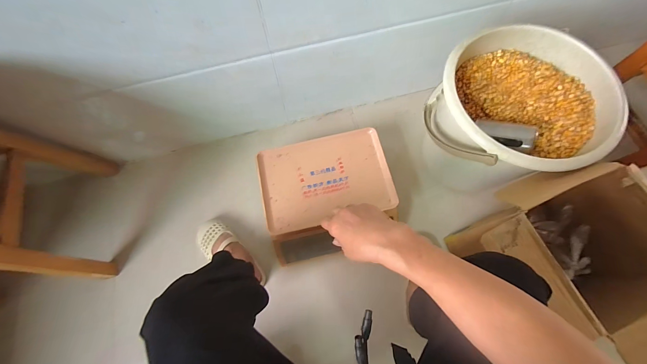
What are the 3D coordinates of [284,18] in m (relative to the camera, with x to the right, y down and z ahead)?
(-0.082, -0.341, 0.571)

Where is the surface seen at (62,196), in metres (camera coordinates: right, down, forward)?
(-0.852, 0.047, 0.891)

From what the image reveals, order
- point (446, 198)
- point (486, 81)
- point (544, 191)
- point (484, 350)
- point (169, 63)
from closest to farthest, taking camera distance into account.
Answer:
point (484, 350) → point (544, 191) → point (169, 63) → point (486, 81) → point (446, 198)

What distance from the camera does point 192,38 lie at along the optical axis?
0.543 m

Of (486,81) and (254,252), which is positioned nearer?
(486,81)

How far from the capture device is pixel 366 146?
73.0 cm

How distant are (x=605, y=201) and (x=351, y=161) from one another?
518 mm

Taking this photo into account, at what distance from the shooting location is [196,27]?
52.9cm

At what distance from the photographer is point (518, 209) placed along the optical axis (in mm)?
466

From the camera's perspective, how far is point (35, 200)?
0.804 metres

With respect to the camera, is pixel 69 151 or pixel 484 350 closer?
pixel 484 350

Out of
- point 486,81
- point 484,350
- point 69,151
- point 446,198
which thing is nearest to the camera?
point 484,350

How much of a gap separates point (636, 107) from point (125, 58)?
140.5 centimetres

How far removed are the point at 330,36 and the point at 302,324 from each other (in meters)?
0.727

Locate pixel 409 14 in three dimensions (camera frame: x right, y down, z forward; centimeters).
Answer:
(21.3, -41.5, 67.8)

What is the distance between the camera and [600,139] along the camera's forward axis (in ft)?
1.760

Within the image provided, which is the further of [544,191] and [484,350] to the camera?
[544,191]

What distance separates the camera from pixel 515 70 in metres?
0.629

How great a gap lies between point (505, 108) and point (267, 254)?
727mm

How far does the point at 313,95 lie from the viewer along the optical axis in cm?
81.8

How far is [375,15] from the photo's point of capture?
26.21 inches

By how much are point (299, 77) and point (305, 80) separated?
24 mm

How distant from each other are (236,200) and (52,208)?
22.49 inches
